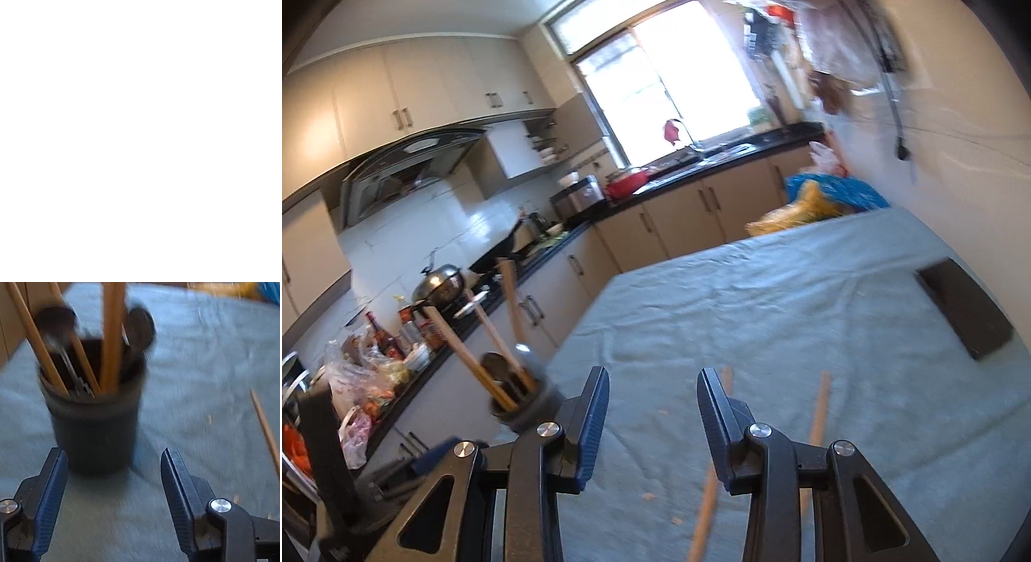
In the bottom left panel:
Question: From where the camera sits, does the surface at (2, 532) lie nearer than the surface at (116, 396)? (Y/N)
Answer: Y.

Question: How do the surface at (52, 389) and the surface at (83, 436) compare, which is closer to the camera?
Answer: surface at (52, 389)

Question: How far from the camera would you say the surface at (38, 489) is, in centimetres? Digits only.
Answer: 9.0

